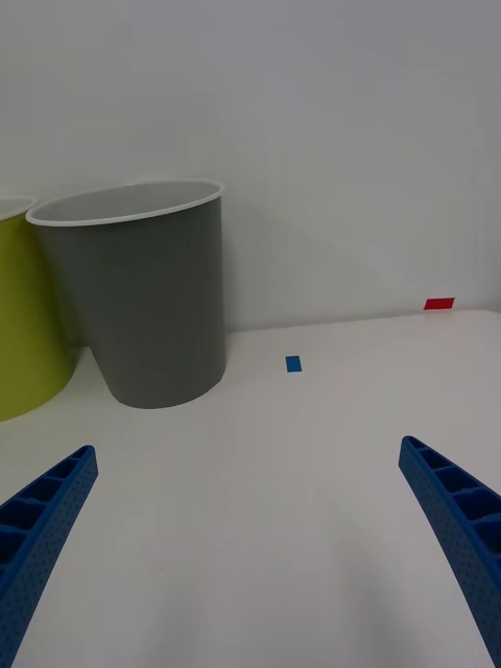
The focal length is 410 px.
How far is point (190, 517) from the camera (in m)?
0.354
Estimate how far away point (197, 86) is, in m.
0.478
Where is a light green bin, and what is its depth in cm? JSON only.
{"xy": [27, 313], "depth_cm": 46.7}
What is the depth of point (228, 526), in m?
0.343
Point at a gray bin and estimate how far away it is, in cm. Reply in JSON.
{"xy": [146, 299], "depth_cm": 40.7}
